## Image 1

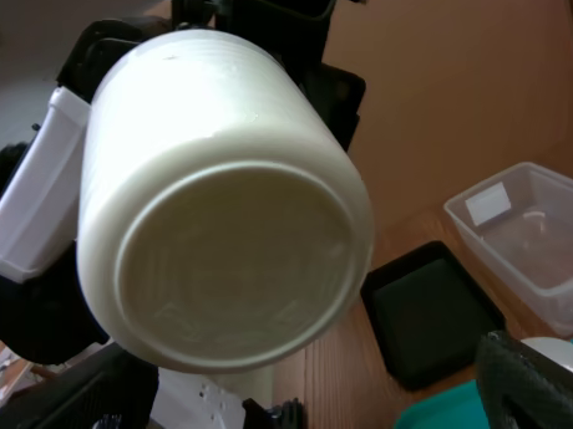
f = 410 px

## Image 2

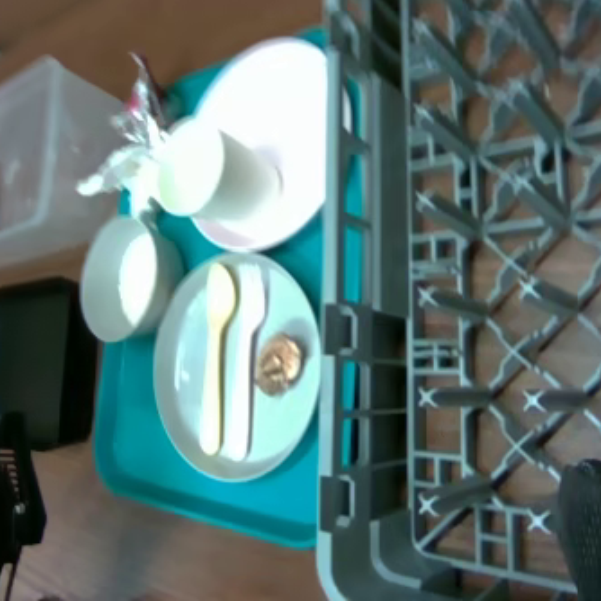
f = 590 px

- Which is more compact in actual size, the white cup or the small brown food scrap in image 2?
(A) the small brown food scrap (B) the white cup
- A
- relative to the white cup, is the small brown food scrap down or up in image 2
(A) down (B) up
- A
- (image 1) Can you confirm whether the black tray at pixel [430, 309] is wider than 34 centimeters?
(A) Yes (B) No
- B
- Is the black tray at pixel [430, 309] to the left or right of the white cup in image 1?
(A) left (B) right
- B
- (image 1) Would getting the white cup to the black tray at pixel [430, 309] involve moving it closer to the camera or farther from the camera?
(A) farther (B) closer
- A
